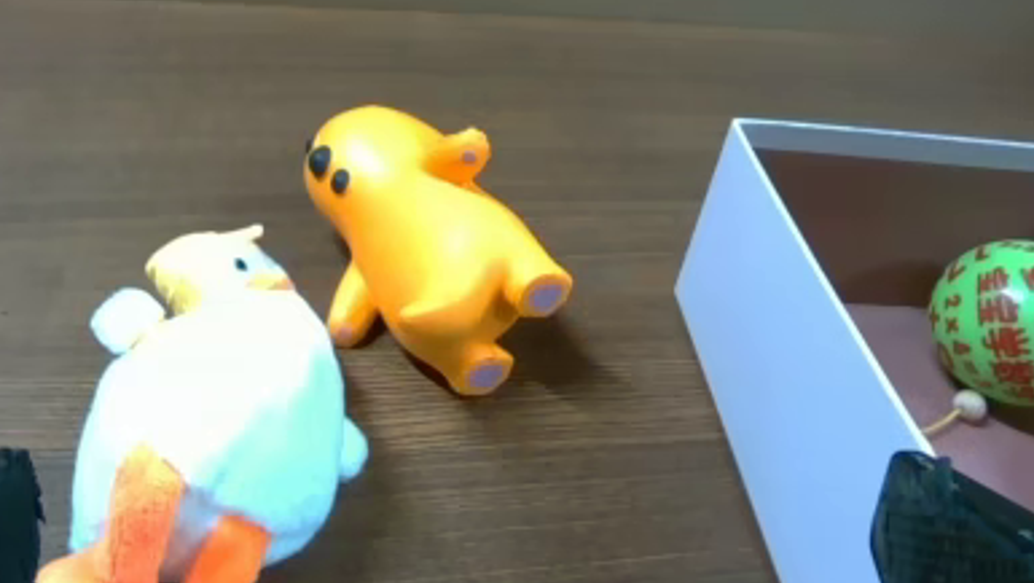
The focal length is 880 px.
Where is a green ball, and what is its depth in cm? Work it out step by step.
Pixel: (1024, 302)
Opposite edges: (1025, 243), (1025, 404)
Size in the image = 404 − 243 = 161 px
True size ≈ 6.2 cm
Depth = focal length × true size ÷ size in the image = 880 × 6.2 ÷ 161 = 33.9 cm
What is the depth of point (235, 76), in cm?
51.4
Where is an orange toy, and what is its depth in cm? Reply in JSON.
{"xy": [449, 272], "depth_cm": 30.6}
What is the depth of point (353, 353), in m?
0.342
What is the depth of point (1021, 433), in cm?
34.4
